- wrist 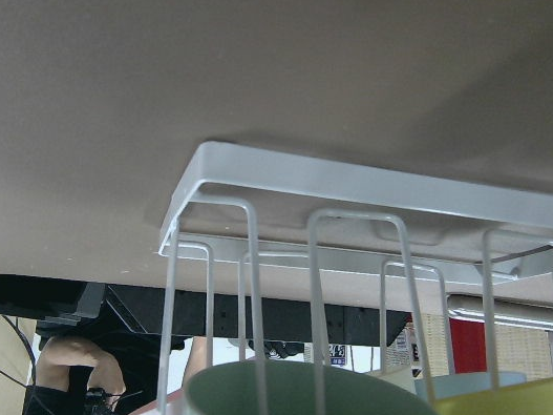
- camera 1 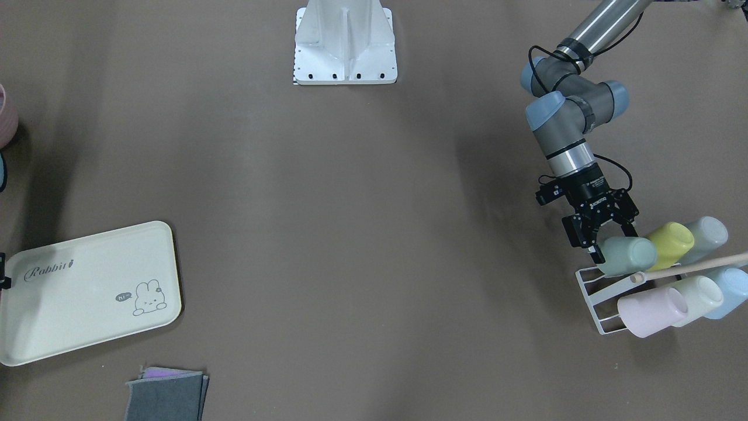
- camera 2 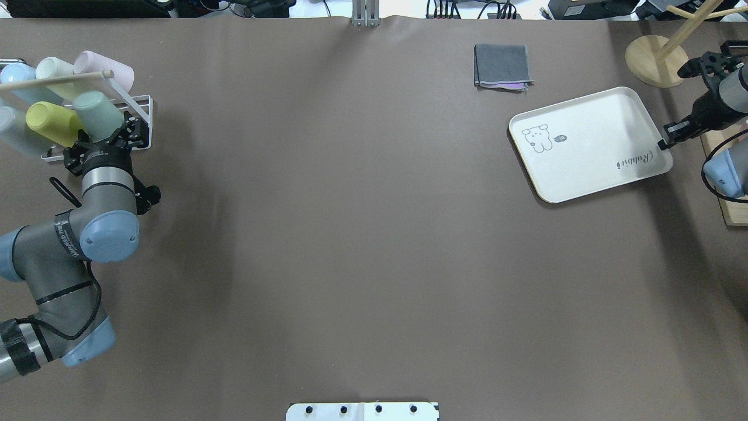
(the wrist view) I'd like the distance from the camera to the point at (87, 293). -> around 0.517 meters
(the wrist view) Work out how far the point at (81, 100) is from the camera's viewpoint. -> around 0.139 meters
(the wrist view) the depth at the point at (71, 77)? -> around 0.127 meters
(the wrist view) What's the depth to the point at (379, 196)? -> around 0.178 meters
